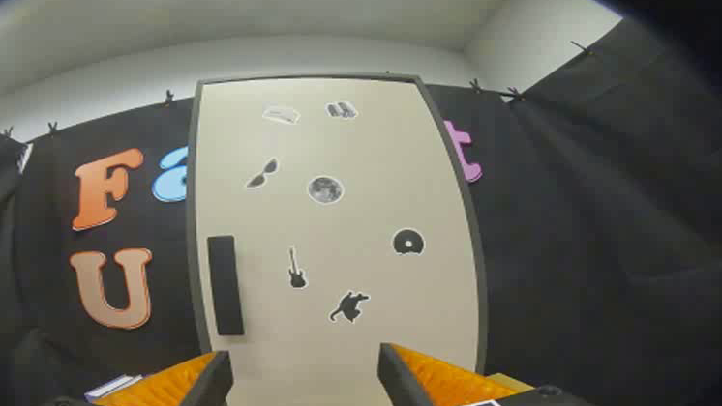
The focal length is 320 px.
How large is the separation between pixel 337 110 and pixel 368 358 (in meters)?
0.389

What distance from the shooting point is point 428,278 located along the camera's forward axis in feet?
1.293

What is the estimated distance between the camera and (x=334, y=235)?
38.5 cm

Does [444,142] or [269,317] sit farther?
[444,142]

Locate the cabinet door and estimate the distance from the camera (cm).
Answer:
(337, 272), 37.2 cm

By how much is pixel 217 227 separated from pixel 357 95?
0.997 ft

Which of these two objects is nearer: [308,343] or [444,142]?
[308,343]

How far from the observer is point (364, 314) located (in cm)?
36.3

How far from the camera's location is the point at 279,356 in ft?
1.068

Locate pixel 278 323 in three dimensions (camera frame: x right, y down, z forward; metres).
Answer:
(-0.094, 0.161, 0.337)

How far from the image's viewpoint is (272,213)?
0.377 metres

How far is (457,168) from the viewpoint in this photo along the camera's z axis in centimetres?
45.8

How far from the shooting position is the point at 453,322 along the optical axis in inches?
15.09

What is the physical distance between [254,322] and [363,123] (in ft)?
1.120

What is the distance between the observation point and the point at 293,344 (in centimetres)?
33.4

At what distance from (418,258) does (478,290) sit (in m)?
0.105

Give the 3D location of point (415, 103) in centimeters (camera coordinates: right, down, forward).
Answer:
(9.2, -18.3, 48.5)
